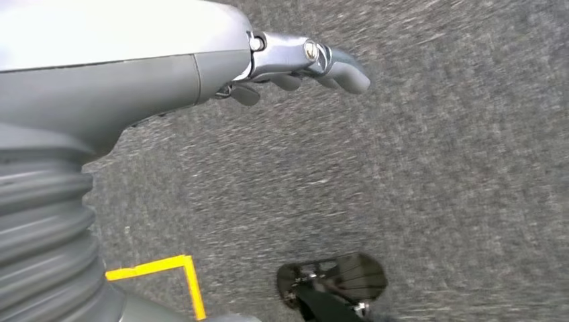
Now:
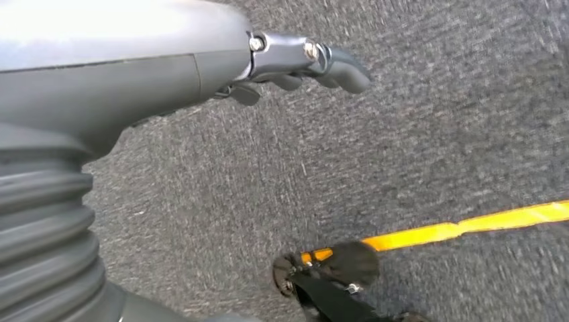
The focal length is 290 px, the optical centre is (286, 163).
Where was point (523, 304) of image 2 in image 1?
out of view
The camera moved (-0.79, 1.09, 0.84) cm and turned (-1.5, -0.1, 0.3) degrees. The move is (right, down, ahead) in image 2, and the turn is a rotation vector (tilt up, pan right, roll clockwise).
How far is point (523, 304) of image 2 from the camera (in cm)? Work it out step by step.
Match in image 1: out of view, so can't triangulate
Depth by eye ~ 21.2 cm
